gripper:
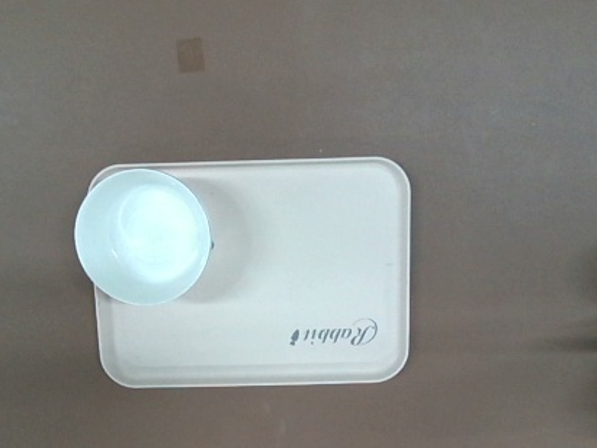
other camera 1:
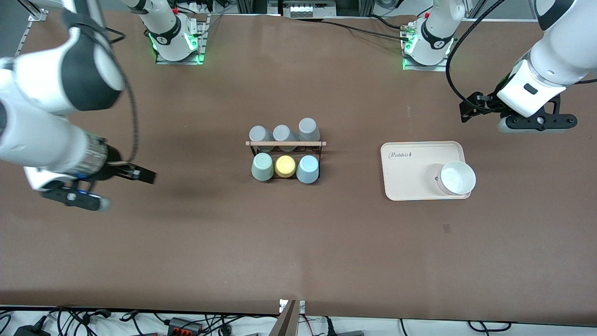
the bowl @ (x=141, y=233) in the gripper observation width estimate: 116 mm
